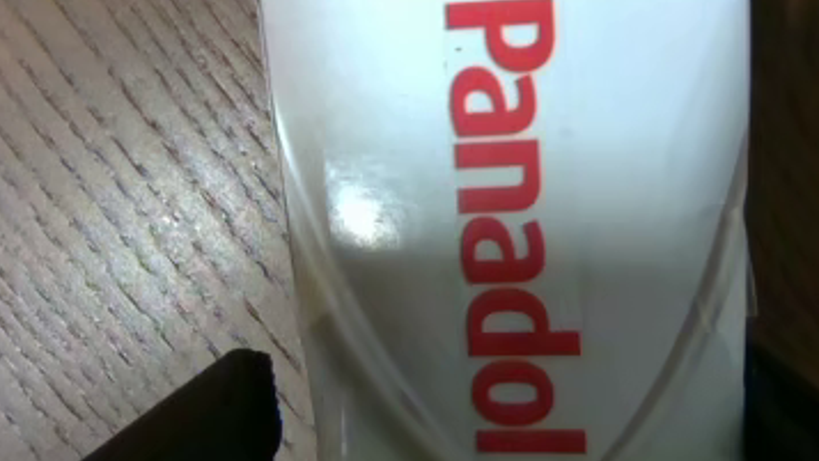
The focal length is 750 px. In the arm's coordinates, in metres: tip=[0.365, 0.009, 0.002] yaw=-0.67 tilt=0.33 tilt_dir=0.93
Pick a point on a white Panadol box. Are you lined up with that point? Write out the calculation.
White Panadol box: at (508, 214)
Spot straight below the gripper: (470, 386)
Error right in the image ≈ 0.004 m
Error up in the image ≈ 0.027 m
Image right, in the arm's axes = (cos(yaw), sin(yaw)) = (cos(-0.67), sin(-0.67)) = (0.784, -0.621)
Image up, in the arm's axes = (-sin(yaw), cos(yaw)) = (0.621, 0.784)
Move = error right × image right + error up × image up = 0.004 × (0.784, -0.621) + 0.027 × (0.621, 0.784) = (0.020, 0.019) m
Target = tip + move = (0.365, 0.009) + (0.020, 0.019) = (0.385, 0.028) m
Distance to move = √(0.020² + 0.019²) = 0.028 m
Lined up (within 0.02 m)? 0.028 ≥ 0.02, so no
